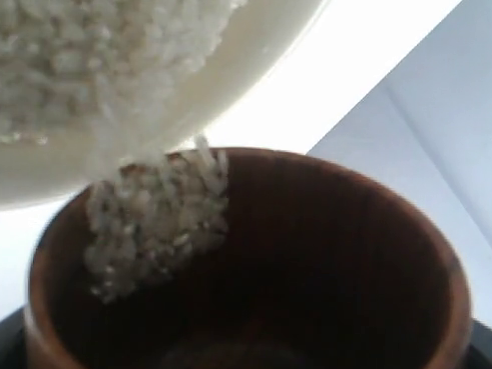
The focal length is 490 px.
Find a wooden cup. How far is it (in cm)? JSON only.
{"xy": [246, 320], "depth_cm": 12.3}
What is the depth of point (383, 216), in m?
0.102
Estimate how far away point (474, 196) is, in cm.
49.7
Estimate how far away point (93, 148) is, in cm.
14.0
